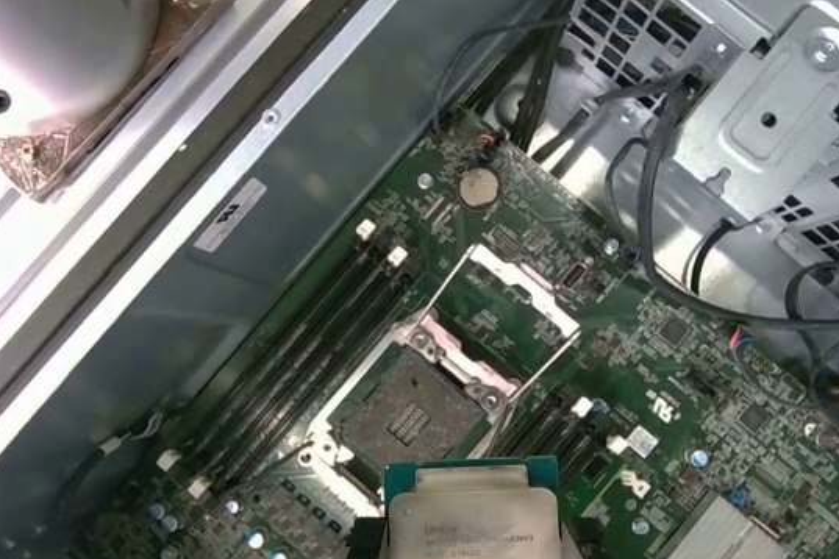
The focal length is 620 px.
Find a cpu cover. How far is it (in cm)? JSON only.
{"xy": [525, 286], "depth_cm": 28.6}
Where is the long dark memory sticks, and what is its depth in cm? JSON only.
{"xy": [313, 333], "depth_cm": 31.4}
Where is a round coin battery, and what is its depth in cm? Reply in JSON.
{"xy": [478, 183], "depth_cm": 31.4}
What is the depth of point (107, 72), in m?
0.325
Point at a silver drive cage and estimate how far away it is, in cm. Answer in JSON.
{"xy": [786, 80], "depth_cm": 23.8}
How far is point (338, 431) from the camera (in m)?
0.309
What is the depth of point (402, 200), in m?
0.320
